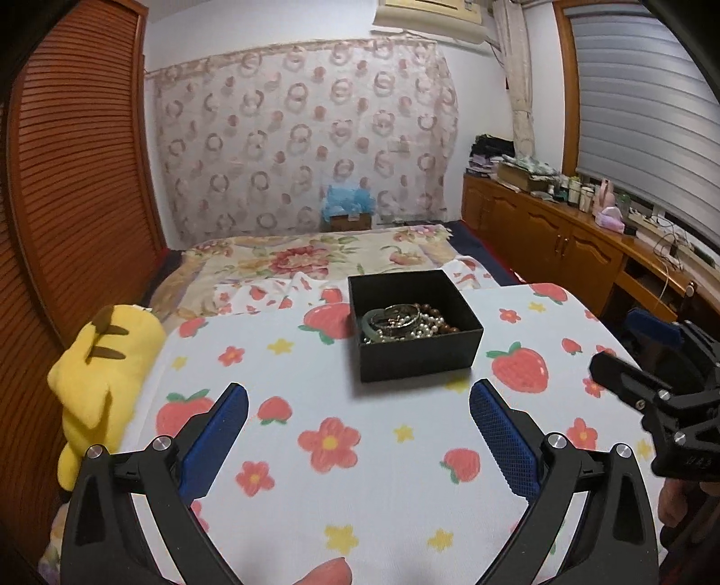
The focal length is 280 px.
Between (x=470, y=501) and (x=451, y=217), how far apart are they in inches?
93.35

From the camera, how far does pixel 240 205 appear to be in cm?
188.1

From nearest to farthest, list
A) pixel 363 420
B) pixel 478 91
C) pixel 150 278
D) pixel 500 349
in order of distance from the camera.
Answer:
pixel 363 420, pixel 500 349, pixel 150 278, pixel 478 91

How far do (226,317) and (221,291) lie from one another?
612mm

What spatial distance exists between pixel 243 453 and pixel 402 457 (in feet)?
0.472

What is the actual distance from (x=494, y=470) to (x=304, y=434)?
17.6 centimetres

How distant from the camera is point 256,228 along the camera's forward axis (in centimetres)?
200.9

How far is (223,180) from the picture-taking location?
1.741 meters

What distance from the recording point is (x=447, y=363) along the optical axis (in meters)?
0.282

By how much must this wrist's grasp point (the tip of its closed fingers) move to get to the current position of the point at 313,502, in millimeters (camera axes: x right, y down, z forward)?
(-37, 122, 49)

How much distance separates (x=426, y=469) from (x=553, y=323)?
29.9 cm

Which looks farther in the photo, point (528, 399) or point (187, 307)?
point (187, 307)

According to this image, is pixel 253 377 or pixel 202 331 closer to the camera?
pixel 253 377

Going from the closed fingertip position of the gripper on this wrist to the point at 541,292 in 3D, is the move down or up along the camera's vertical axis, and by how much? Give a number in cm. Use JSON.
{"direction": "up", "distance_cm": 5.9}

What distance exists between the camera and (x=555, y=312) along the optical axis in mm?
365

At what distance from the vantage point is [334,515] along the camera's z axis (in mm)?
171

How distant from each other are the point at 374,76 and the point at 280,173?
1031 millimetres

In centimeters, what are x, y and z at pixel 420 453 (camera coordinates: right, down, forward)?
(5.3, 12.9, 21.4)

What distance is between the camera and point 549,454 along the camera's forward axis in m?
0.056

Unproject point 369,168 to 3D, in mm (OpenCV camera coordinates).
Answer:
(71, -1049, 1926)

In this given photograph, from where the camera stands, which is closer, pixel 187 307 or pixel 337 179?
pixel 187 307

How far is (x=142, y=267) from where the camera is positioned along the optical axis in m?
0.882

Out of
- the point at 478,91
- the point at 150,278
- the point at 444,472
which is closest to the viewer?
the point at 444,472

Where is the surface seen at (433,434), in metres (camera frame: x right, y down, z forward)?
(0.068, 0.118, 0.228)

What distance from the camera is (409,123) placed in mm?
1736

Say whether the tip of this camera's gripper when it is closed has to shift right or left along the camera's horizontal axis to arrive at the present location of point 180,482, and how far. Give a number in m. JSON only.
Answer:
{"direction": "left", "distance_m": 0.048}

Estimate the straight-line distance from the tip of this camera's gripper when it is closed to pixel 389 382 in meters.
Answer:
0.162
